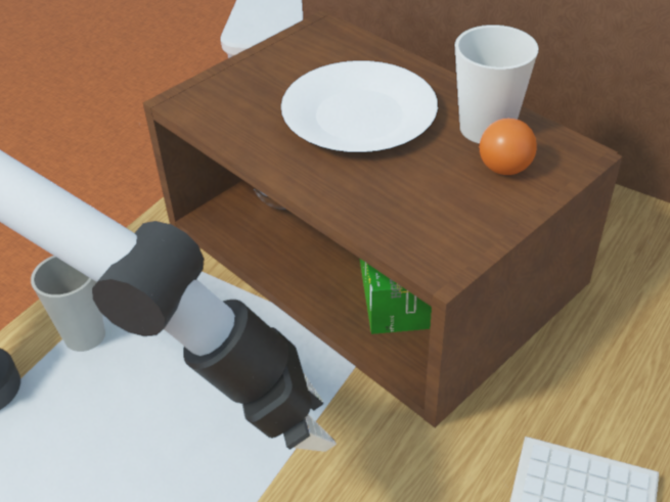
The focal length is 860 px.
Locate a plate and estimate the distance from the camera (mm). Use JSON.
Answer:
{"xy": [359, 106], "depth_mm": 970}

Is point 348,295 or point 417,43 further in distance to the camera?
point 417,43

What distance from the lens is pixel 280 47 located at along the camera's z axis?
1072 mm

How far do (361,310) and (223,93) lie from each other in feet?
0.976

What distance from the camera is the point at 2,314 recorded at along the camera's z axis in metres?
1.872

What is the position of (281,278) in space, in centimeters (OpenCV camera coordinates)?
(-6.3, 3.3, 103.2)

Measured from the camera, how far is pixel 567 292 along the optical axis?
3.249 feet

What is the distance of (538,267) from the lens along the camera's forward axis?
34.71 inches

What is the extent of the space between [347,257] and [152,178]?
4.080 feet

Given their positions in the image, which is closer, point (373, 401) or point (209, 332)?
point (209, 332)

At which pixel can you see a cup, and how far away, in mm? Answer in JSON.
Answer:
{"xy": [491, 84], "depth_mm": 858}

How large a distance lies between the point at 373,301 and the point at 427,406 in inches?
4.95

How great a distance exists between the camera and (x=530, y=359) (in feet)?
3.130

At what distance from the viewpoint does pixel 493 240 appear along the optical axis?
81.6 centimetres

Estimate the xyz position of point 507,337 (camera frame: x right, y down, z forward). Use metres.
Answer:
(0.184, 0.093, 0.920)

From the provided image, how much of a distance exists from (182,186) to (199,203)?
0.047 m

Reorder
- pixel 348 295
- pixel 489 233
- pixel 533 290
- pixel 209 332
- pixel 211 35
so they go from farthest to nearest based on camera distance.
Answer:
pixel 211 35 > pixel 348 295 > pixel 533 290 > pixel 489 233 > pixel 209 332

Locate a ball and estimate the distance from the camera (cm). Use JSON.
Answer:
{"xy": [507, 146], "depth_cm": 84.4}

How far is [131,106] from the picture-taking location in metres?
2.415

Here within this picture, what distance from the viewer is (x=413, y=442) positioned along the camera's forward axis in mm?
883
